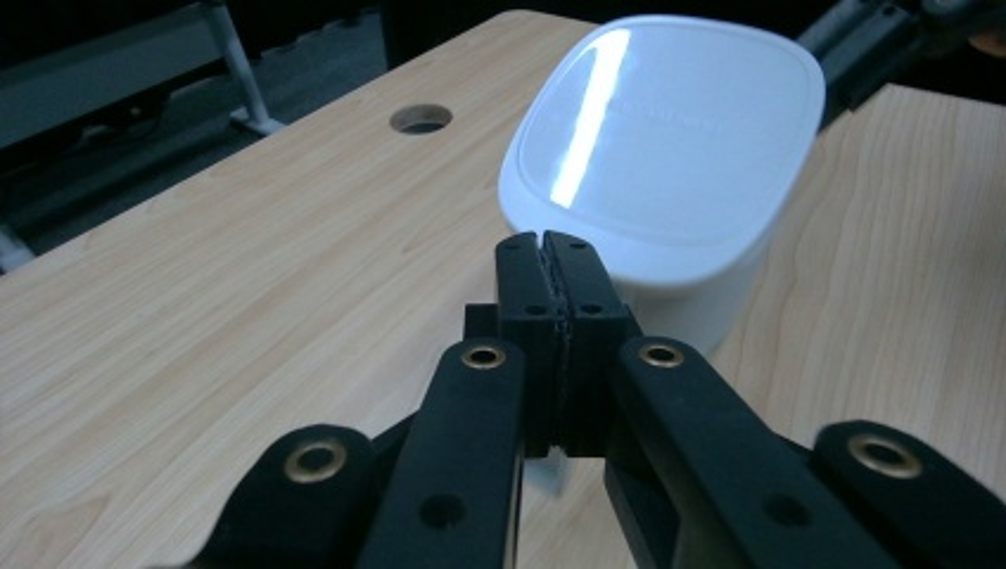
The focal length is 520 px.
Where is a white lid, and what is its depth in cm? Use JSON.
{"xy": [660, 141], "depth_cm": 13.3}
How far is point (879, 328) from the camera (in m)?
0.25
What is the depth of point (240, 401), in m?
0.23
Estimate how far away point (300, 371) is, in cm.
24.2
